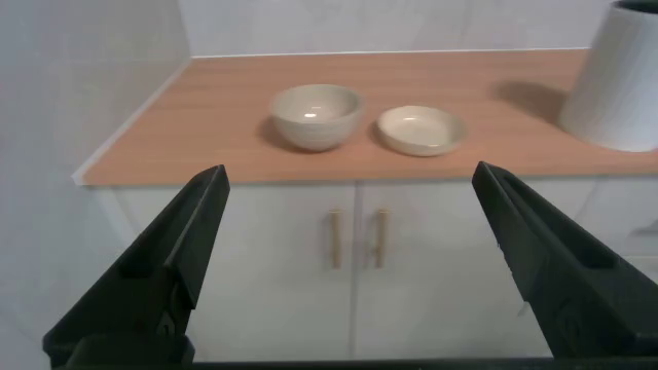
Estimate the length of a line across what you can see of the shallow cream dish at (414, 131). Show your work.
True size ≈ 12.3 cm
Endpoints: (378, 131), (459, 131)
Size in the image = 459 - 378 = 81 px
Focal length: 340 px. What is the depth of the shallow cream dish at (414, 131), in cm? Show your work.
Distance from the camera = focal length · true size / size in the image = 340 · 12.3 / 81 = 51.6 cm
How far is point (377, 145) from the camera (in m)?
0.483
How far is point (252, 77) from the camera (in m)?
0.699
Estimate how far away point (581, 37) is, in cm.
77.7
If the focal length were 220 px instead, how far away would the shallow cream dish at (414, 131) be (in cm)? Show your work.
Distance from the camera = focal length · true size / size in the image = 220 · 12.3 / 81 = 33.4 cm
